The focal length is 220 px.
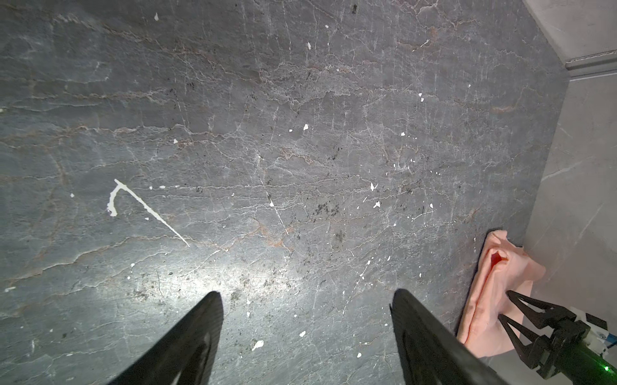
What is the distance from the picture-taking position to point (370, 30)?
0.750 feet

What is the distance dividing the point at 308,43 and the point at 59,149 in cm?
19.9

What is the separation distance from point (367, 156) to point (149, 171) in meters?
0.21

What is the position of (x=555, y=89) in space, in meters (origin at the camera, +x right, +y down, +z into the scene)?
(0.532, -0.192, 0.462)

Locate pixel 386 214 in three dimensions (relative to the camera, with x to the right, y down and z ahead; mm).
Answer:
(102, 37, 282)

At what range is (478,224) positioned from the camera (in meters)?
0.40

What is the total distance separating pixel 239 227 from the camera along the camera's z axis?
198mm

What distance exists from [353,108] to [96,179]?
22.5 centimetres

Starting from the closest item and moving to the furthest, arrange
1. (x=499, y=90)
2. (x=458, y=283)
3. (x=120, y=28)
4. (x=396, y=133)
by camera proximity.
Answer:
(x=120, y=28)
(x=396, y=133)
(x=499, y=90)
(x=458, y=283)

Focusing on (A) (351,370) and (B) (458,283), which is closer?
(A) (351,370)

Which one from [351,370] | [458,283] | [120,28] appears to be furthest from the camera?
[458,283]

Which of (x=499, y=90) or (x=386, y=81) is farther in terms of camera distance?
(x=499, y=90)

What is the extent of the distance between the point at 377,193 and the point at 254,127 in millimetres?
165

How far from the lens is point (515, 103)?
0.39 meters

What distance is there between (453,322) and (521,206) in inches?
11.29

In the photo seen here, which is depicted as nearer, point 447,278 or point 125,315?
point 125,315

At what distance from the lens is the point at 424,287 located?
349 millimetres

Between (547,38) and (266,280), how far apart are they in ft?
2.11

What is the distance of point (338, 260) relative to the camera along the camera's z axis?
0.842 ft

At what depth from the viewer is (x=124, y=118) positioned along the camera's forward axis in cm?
15.0

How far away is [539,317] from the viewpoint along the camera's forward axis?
1.229 ft

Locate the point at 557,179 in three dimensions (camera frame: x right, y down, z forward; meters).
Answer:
(0.602, -0.011, 0.519)

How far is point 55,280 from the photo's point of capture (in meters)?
0.15
